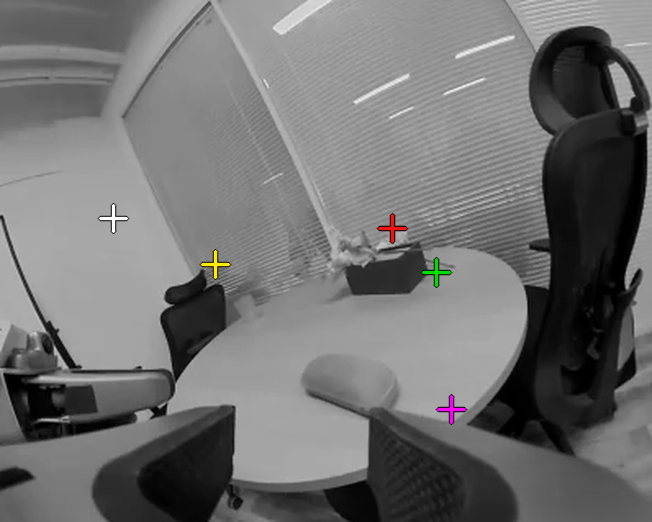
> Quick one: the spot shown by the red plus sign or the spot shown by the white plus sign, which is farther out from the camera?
spot shown by the white plus sign
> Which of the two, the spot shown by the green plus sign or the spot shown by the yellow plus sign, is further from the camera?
spot shown by the yellow plus sign
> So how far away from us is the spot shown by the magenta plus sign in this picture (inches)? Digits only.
9.9
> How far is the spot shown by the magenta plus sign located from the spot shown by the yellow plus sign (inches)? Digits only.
59.6
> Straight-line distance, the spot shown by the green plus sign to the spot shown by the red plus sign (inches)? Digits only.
16.8
